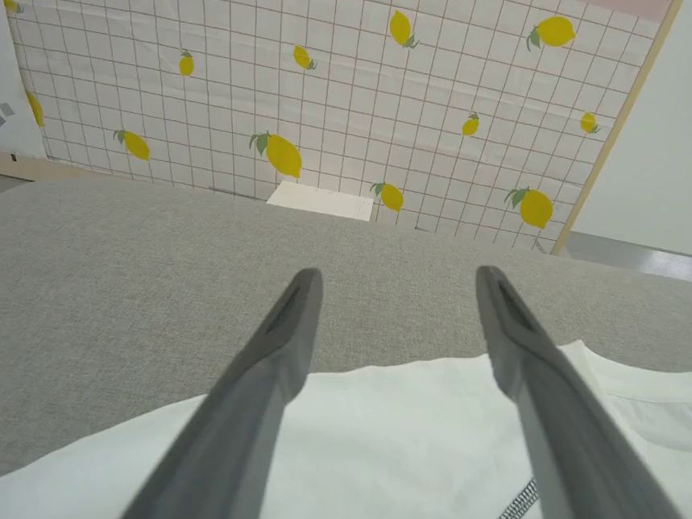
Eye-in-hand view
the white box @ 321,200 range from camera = 885 mm
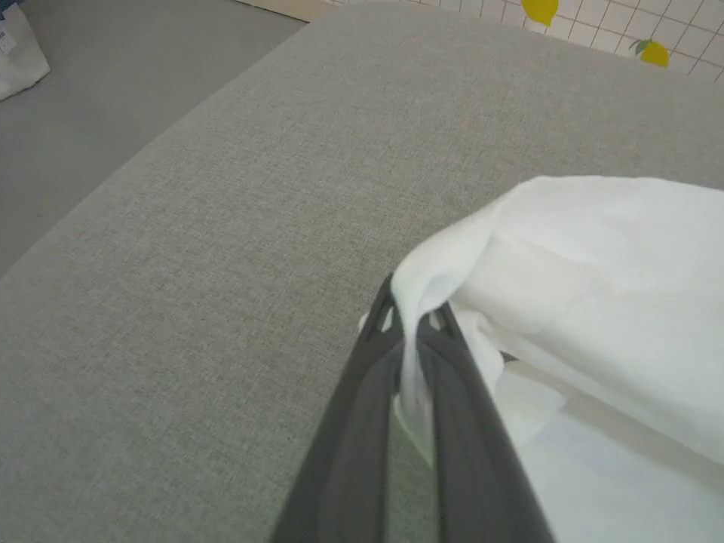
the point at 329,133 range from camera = 260 mm
